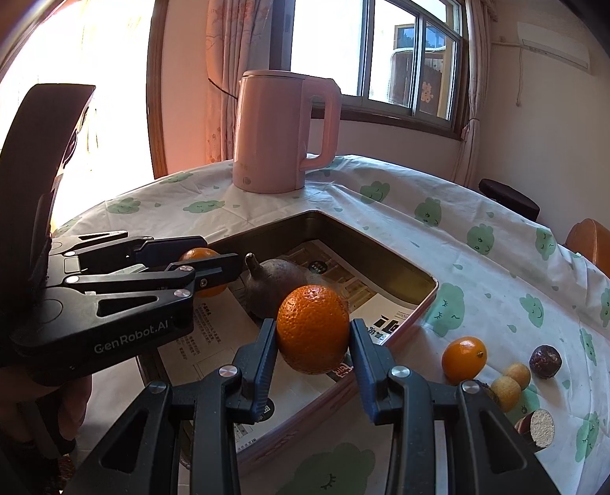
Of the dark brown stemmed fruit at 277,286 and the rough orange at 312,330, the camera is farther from the dark brown stemmed fruit.
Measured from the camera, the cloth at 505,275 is 24.2 centimeters away.
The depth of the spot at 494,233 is 27.4 centimeters.
